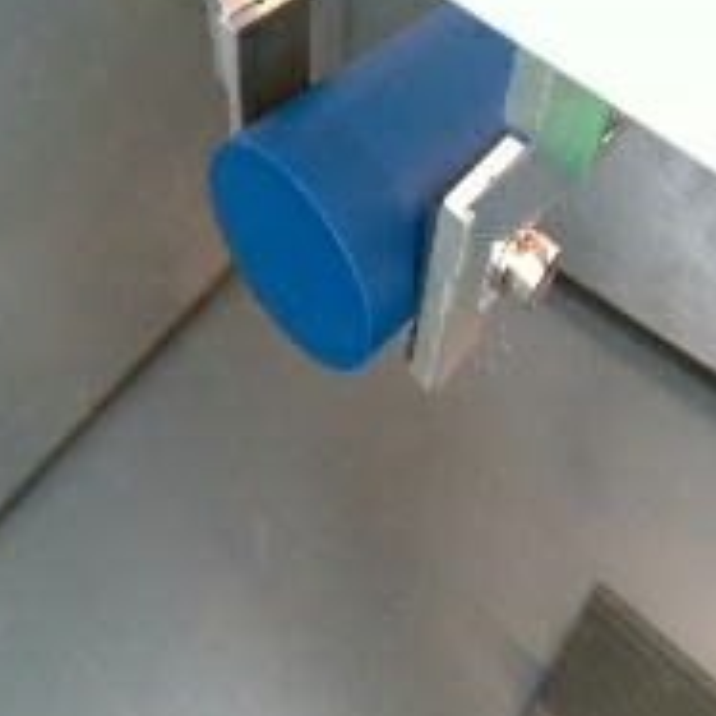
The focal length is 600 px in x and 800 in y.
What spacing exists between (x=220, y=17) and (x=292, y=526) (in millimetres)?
166

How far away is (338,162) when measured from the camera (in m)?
0.125

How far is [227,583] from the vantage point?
0.803 feet

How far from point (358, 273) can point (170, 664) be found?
0.551 feet

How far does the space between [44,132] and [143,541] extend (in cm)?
14.3

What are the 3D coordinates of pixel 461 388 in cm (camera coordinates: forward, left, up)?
(29.4, -4.9, -1.1)

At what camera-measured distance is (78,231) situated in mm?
266

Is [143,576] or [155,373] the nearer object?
[143,576]

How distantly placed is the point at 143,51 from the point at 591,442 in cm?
25.3

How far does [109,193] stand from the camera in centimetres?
27.5

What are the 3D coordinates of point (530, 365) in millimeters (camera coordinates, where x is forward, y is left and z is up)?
(301, -84, -3)

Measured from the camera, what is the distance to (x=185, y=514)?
0.258 metres

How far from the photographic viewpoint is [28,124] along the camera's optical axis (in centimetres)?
25.2

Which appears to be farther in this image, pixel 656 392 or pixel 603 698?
pixel 656 392

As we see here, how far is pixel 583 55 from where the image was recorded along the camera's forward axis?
7.3 cm

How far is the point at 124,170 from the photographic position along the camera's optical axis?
0.914ft

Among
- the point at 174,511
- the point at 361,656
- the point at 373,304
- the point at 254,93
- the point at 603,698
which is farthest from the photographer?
the point at 174,511

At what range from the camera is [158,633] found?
234 millimetres

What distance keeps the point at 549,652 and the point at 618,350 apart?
0.126m

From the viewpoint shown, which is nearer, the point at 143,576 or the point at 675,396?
the point at 143,576

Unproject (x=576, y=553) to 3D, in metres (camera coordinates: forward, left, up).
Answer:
(0.258, -0.092, -0.062)

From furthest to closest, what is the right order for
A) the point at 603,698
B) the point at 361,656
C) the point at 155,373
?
the point at 155,373, the point at 361,656, the point at 603,698

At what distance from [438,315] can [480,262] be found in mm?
12
